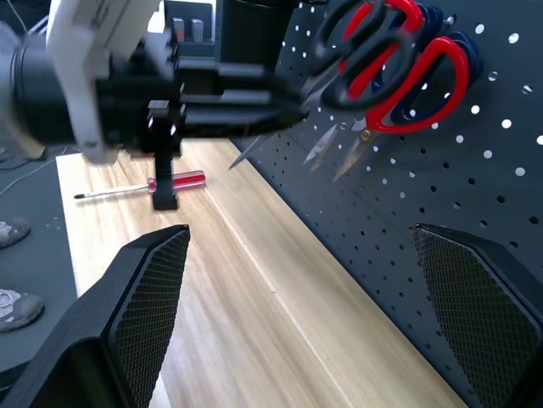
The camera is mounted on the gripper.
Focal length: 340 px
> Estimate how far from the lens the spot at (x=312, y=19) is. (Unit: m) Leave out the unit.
0.362
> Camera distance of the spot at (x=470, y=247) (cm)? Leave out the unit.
7.7
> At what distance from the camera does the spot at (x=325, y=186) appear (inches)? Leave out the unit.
16.3
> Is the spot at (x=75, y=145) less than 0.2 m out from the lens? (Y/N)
Y
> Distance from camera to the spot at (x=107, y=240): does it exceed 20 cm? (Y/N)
Y
